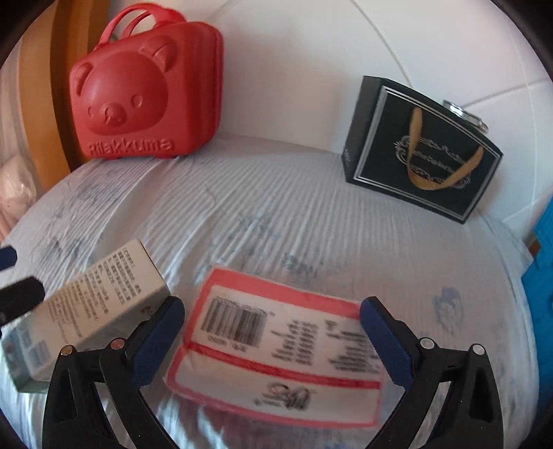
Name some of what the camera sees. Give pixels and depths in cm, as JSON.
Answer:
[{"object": "pink-edged flat packet", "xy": [277, 349], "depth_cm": 9.3}]

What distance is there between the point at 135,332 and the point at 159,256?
127mm

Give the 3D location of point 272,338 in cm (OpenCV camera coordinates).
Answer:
(0.0, 5.1, 9.6)

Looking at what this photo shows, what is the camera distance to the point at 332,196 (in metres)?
0.287

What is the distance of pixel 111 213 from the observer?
215 millimetres

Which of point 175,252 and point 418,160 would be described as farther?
point 418,160

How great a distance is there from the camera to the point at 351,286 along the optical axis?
0.187m

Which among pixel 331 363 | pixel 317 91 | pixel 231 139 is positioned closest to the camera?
pixel 331 363

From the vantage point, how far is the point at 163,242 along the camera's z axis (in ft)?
0.645

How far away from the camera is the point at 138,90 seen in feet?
0.651

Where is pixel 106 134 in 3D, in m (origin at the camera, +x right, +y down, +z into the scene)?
(-0.278, -0.169, 0.246)

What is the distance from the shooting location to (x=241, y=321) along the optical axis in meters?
0.101

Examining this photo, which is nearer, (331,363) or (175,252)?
(331,363)

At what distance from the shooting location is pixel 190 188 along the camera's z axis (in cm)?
26.3

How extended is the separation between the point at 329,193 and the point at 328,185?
0.023m

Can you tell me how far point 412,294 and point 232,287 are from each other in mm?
187

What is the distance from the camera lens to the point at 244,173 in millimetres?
300

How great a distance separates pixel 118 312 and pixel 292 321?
0.288 ft
